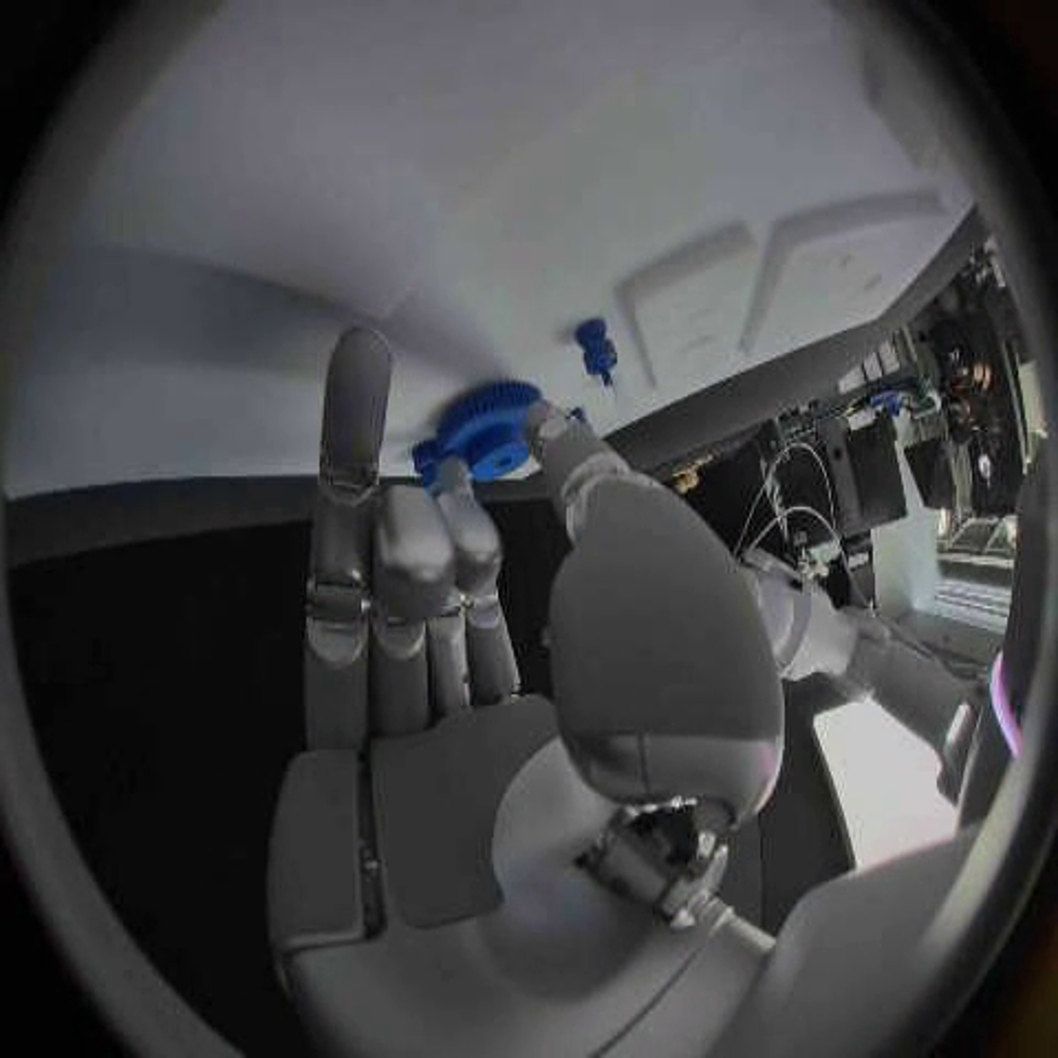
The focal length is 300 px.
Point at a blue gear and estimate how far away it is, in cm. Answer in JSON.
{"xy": [483, 428], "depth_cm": 14.0}
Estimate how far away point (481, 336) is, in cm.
9.7
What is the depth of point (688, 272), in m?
0.080
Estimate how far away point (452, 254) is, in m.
0.061
